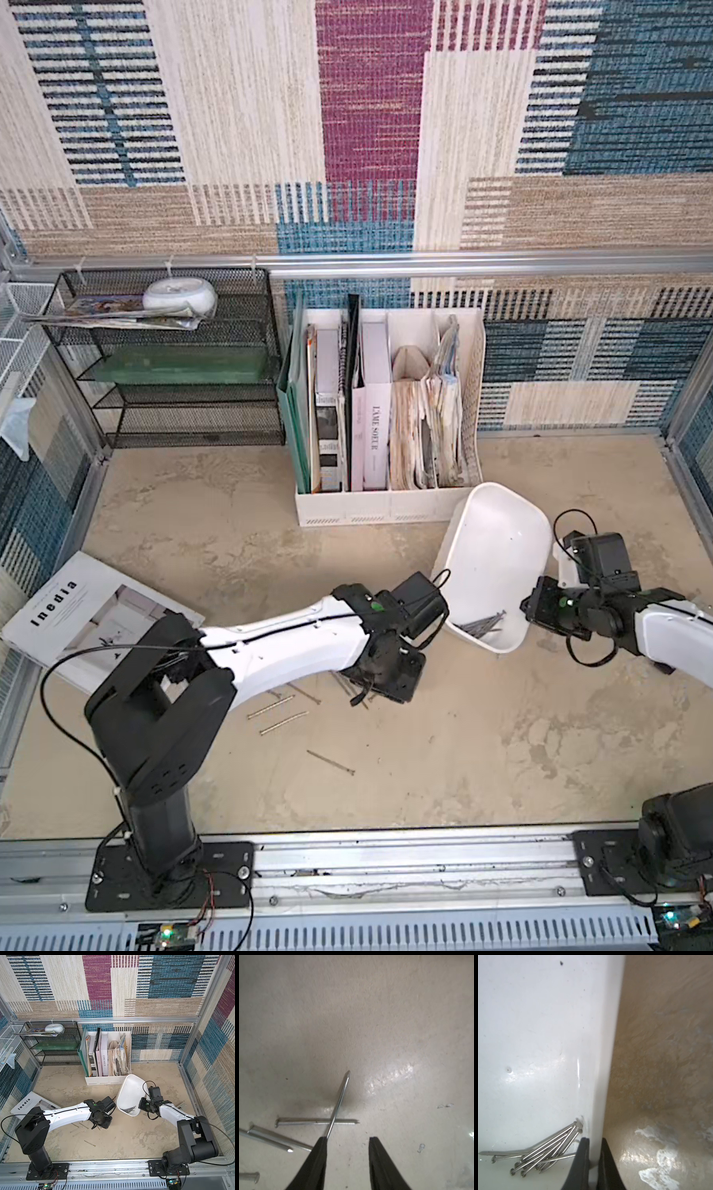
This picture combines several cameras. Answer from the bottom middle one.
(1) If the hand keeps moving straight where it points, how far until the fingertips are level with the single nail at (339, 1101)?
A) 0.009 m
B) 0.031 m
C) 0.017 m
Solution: B) 0.031 m
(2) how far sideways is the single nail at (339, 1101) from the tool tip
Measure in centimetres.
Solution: left 1.1 cm
